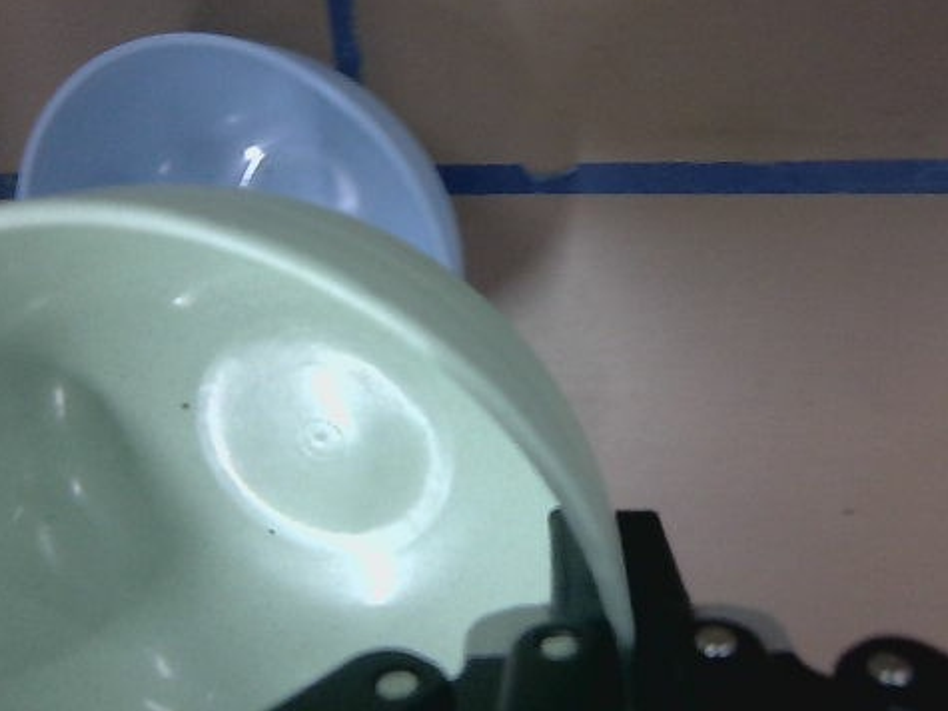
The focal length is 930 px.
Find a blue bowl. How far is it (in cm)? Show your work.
Location: (172, 108)
Edge pixels: (48, 103), (433, 170)
Span in the image = √((433 − 48)² + (170 − 103)²) = 391 px
True span ≈ 10.8 cm
Depth = focal length × true span ÷ span in the image = 930 × 10.8 ÷ 391 = 25.7 cm
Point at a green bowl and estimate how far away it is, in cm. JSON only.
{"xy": [226, 448], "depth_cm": 17.8}
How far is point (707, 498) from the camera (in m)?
0.302
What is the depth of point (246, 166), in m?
0.294
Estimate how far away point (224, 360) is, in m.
0.169
